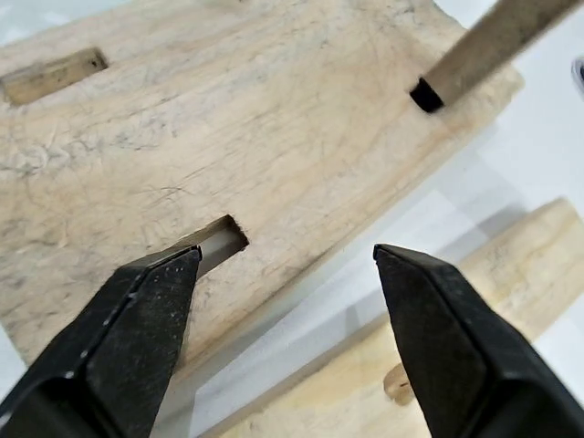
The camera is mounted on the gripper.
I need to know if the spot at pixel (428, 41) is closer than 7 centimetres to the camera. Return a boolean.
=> False
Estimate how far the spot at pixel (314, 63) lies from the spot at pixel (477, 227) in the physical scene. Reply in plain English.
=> As the crow flies, the spot at pixel (477, 227) to the spot at pixel (314, 63) is 11.8 centimetres.
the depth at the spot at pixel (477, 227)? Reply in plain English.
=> Measured from the camera, the spot at pixel (477, 227) is 14.6 centimetres away.
